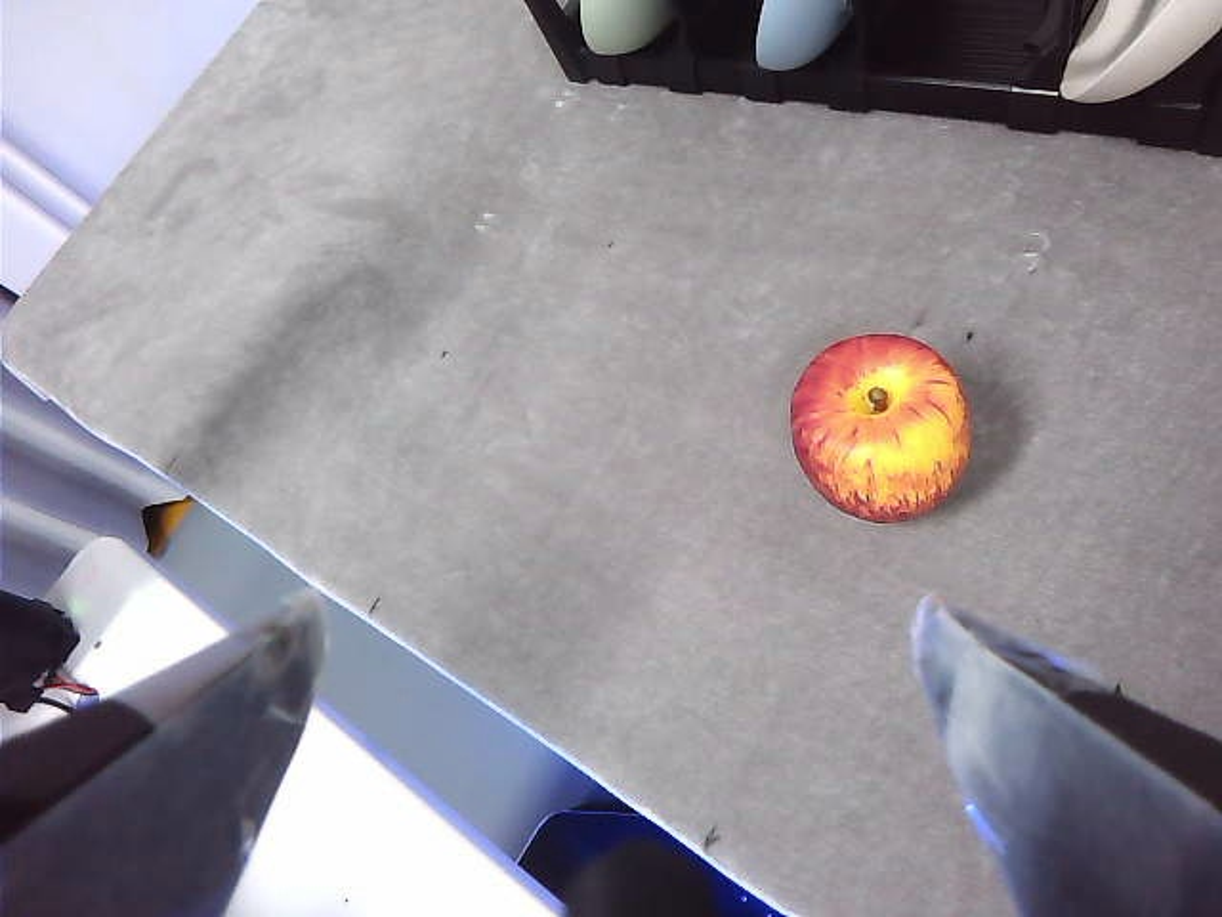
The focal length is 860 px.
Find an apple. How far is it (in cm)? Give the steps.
Position in the image: (881, 419)
Opposite edges: (880, 335), (880, 520)
Span in pixels = 520 - 335 = 185 px
Real span ≈ 7.4 cm
Distance = focal length · real span / span in pixels = 860 · 7.4 / 185 = 34.4 cm
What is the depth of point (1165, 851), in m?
0.083
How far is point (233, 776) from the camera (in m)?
0.104
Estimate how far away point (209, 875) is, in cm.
10.0
